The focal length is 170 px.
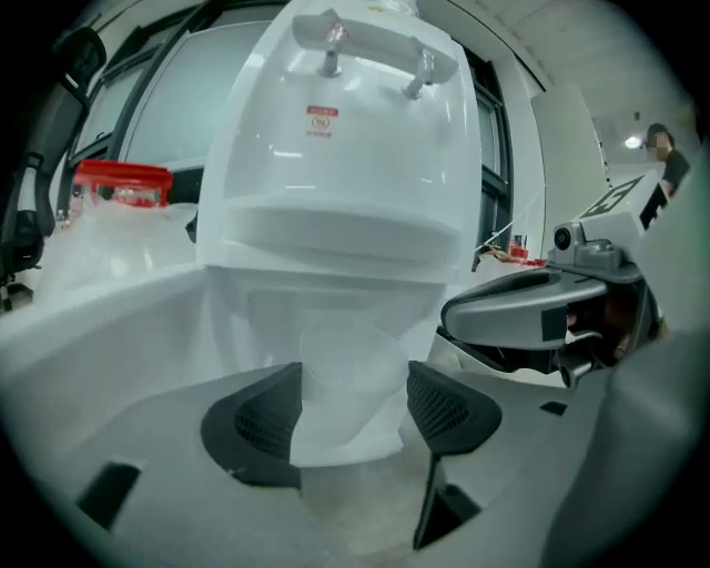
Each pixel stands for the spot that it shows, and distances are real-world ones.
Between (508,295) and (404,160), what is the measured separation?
0.564 ft

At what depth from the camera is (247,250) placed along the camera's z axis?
0.121 meters

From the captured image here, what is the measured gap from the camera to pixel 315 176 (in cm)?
14.9

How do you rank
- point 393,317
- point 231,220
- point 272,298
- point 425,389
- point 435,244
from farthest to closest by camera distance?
point 393,317 → point 272,298 → point 435,244 → point 231,220 → point 425,389

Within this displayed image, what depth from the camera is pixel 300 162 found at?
0.141 meters

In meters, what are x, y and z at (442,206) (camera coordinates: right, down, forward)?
(0.102, -0.090, 0.177)

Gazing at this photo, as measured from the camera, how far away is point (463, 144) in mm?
152

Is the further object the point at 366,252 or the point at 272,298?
the point at 272,298

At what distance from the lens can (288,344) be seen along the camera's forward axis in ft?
0.653

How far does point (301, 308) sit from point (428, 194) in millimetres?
201

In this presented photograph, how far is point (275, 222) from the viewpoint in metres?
0.114

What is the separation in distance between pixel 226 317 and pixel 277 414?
0.142m

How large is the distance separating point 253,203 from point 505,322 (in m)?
0.182

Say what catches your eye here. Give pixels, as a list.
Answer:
- clear plastic cup (345,387)

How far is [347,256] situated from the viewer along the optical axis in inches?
5.48

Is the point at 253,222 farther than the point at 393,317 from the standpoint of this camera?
No

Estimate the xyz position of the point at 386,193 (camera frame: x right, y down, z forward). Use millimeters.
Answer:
(33, -96, 168)

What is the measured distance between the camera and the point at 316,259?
134 mm
